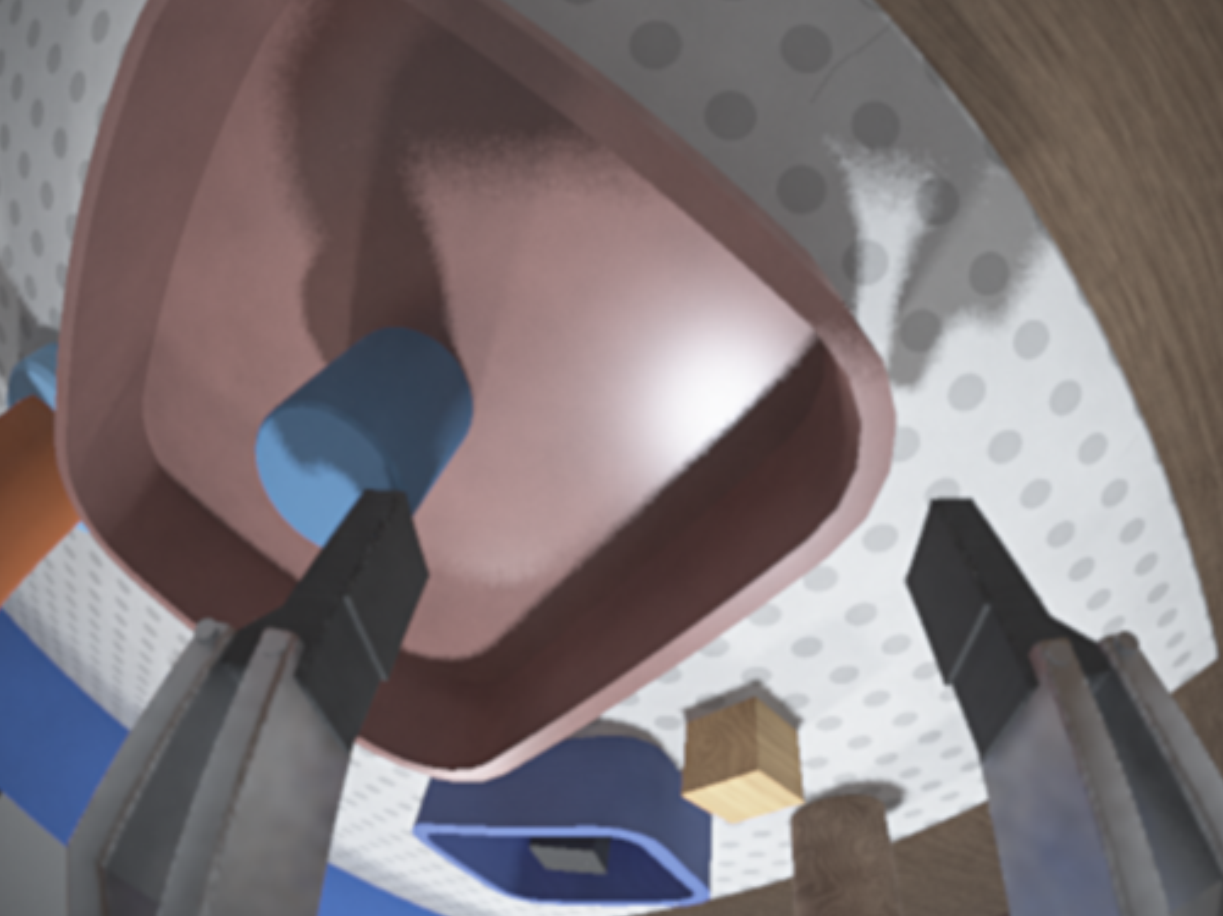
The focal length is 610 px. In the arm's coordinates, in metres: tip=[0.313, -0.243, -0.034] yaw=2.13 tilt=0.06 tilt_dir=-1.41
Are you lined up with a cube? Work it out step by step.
Cube: pixel (743, 763)
Where the gripper would land: (679, 428)
Offset right in the picture ≈ 0.027 m
Offset up in the picture ≈ -0.123 m
Picture right, in the arm's axes = (cos(yaw), sin(yaw)) = (cos(2.13), sin(2.13)) = (-0.531, 0.848)
Picture up, in the arm's axes = (-sin(yaw), cos(yaw)) = (-0.848, -0.531)
Move = offset right · picture right + offset up · picture up = 0.027 · (-0.531, 0.848) + (-0.123) · (-0.848, -0.531) = (0.090, 0.088) m
New position = tip + move = (0.313, -0.243) + (0.090, 0.088) = (0.403, -0.155) m
Length of the move = √(0.090² + 0.088²) = 0.126 m
Lined up (within 0.02 m)? 0.126 ≥ 0.02, so no
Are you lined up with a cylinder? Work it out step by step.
Cylinder: pixel (364, 428)
Where the gripper would land: (679, 428)
Offset right in the picture ≈ -0.064 m
Offset up in the picture ≈ 0.022 m
Picture right, in the arm's axes = (cos(yaw), sin(yaw)) = (cos(2.13), sin(2.13)) = (-0.531, 0.848)
Picture up, in the arm's axes = (-sin(yaw), cos(yaw)) = (-0.848, -0.531)
Move = offset right · picture right + offset up · picture up = -0.064 · (-0.531, 0.848) + 0.022 · (-0.848, -0.531) = (0.015, -0.066) m
New position = tip + move = (0.313, -0.243) + (0.015, -0.066) = (0.328, -0.309) m
Length of the move = √(0.015² + (-0.066)²) = 0.068 m
Lined up (within 0.02 m)? 0.068 ≥ 0.02, so no
